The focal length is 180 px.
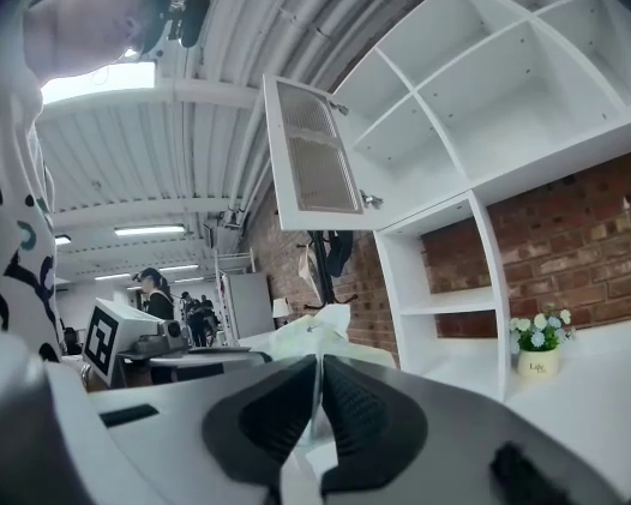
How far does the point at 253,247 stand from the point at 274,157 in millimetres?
2893

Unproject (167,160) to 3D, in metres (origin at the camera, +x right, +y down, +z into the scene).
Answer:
(-1.875, -1.210, 1.827)

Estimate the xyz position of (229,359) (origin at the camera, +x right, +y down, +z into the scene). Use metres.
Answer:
(-0.073, 0.088, 0.129)

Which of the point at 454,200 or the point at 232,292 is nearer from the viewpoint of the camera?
the point at 454,200

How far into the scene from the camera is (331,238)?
34.97 inches

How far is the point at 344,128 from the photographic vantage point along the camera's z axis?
2.080 feet

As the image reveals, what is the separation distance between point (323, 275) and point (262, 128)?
1.56 m

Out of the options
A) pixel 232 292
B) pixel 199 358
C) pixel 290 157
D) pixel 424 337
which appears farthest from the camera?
pixel 232 292

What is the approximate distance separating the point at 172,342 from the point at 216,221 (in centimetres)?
389.3

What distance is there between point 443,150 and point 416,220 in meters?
0.37

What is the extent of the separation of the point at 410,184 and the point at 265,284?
2.20 meters

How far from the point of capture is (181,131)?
1.54 meters

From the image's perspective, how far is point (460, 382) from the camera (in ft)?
1.19

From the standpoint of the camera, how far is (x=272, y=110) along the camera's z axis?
0.49 meters

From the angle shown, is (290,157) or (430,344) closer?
(290,157)

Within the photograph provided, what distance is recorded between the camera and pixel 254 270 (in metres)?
3.04

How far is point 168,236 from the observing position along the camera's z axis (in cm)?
344.8

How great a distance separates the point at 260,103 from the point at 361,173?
1.23 meters

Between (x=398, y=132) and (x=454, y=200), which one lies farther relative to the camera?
(x=398, y=132)

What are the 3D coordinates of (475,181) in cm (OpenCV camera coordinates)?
(34.3, -16.1, 30.4)

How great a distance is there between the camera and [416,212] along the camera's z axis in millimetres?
435

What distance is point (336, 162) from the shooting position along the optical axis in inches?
21.41

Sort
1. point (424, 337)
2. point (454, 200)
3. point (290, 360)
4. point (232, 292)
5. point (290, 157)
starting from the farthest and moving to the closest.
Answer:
point (232, 292) → point (424, 337) → point (290, 157) → point (454, 200) → point (290, 360)
